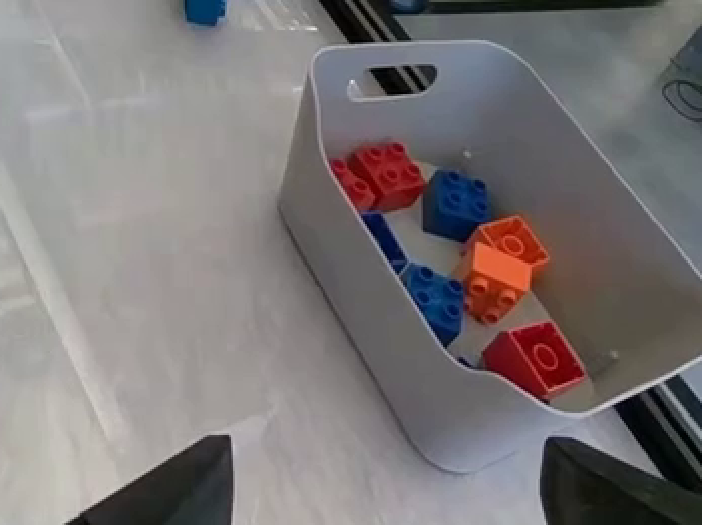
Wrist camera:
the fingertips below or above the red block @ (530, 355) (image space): below
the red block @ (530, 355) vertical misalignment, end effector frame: 4.3 cm down
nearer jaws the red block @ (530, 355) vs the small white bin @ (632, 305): red block
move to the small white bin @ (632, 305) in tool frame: 14.4 cm right, then 3.4 cm down, then 22.0 cm forward
